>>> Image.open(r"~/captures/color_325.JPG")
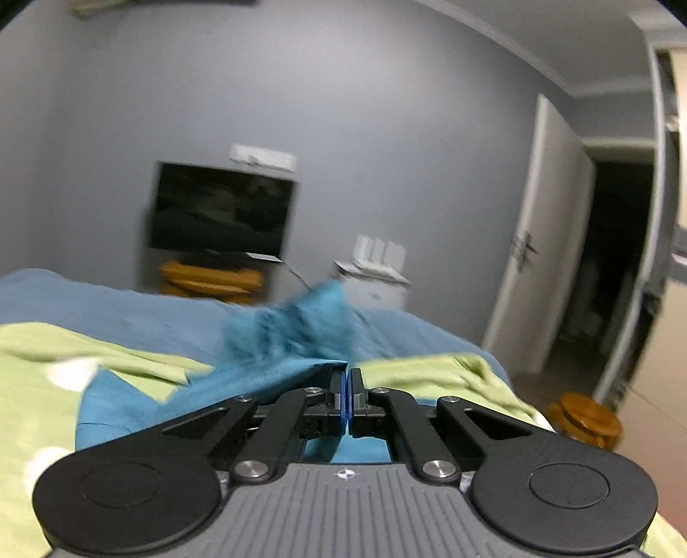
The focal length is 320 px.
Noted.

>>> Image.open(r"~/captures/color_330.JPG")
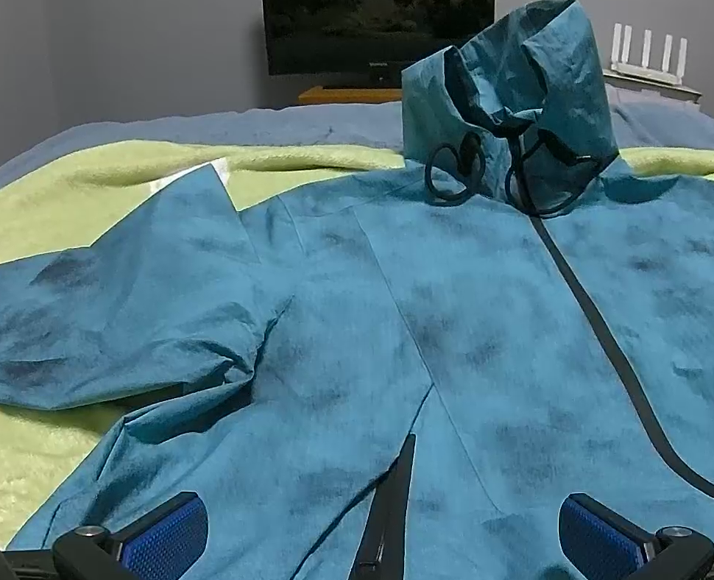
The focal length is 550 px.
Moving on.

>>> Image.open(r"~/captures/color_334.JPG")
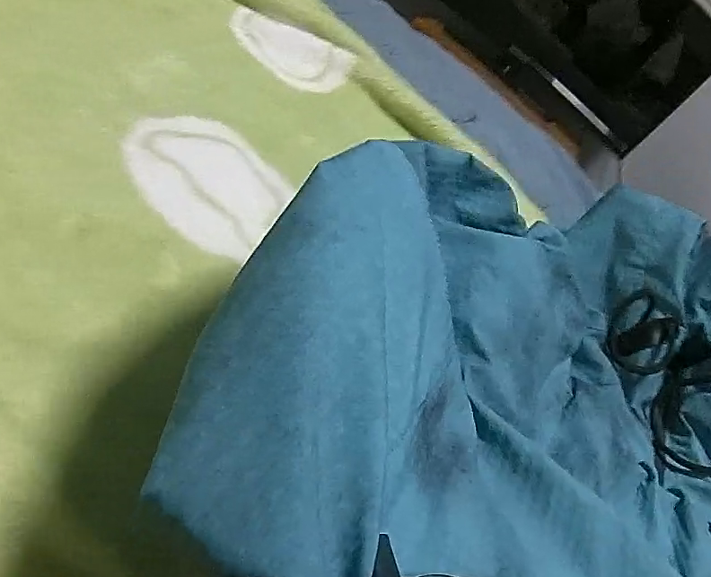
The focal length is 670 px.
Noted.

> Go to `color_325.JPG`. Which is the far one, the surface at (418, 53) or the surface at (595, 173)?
The surface at (595, 173)
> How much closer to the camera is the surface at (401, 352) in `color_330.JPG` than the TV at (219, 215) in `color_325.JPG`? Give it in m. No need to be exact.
1.5 metres
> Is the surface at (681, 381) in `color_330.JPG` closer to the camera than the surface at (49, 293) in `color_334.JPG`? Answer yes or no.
No
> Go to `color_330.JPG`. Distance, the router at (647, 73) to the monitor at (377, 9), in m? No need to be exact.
Around 1.2 metres
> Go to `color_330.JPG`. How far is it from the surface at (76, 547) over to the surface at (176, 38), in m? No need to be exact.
Around 2.7 metres
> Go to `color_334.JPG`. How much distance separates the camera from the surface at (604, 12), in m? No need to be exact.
Around 1.8 metres
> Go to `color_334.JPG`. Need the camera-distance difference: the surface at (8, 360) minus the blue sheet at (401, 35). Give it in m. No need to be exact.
Around -0.7 metres
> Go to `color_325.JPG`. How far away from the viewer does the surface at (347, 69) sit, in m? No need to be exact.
Around 2.0 metres
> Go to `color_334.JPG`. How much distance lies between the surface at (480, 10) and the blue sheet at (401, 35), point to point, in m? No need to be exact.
Around 1.3 metres
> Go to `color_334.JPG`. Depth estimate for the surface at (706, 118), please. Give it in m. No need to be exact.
Around 2.0 metres
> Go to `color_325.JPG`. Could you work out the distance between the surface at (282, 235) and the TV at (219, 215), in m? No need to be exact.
Around 0.5 metres
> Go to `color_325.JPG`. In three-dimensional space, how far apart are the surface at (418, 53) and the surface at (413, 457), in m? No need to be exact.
Around 2.9 metres
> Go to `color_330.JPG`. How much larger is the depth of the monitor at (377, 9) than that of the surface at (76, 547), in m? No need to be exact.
Around 2.0 metres
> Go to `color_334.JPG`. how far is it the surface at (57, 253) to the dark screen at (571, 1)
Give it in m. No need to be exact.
Around 2.0 metres
